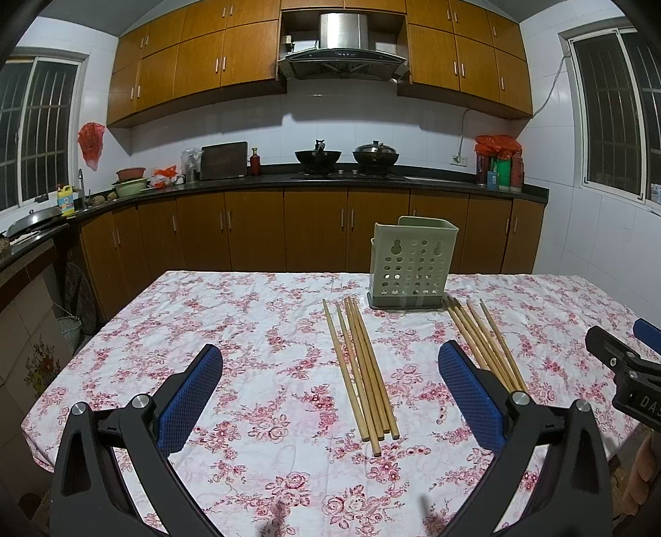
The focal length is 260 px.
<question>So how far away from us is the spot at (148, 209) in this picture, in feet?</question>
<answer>About 4.9 ft from the camera.</answer>
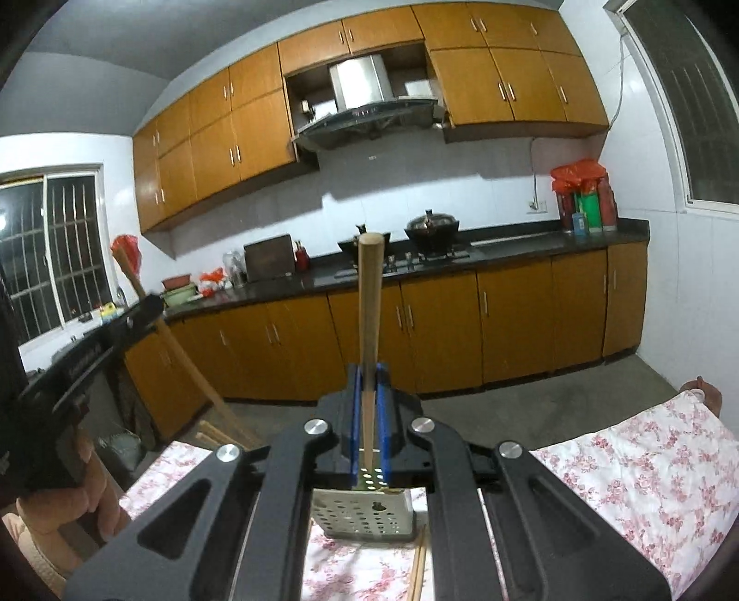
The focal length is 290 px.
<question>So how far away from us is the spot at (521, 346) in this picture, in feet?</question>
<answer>About 4.5 ft from the camera.</answer>
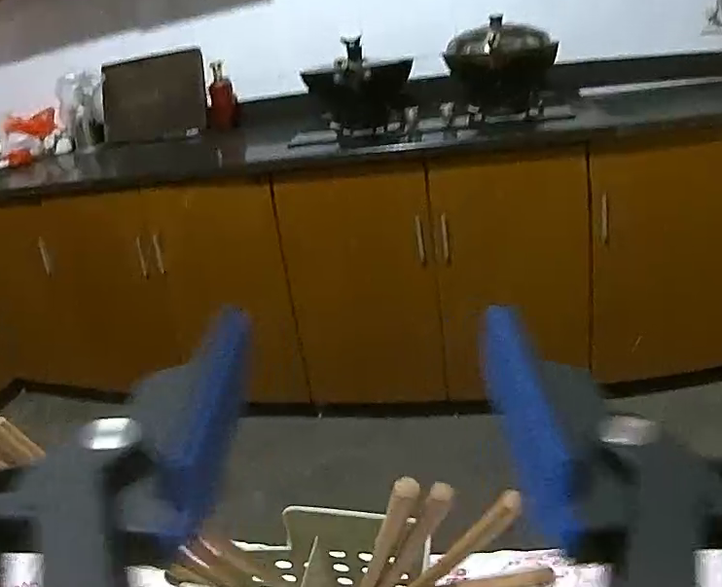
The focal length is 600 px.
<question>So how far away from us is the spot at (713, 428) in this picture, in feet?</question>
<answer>About 4.3 ft from the camera.</answer>
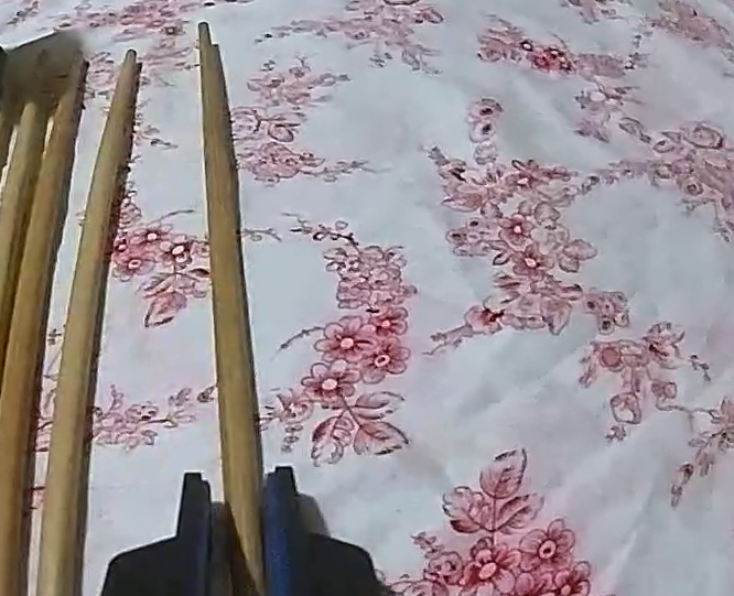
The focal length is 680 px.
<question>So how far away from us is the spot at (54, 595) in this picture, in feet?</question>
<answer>About 0.4 ft from the camera.</answer>
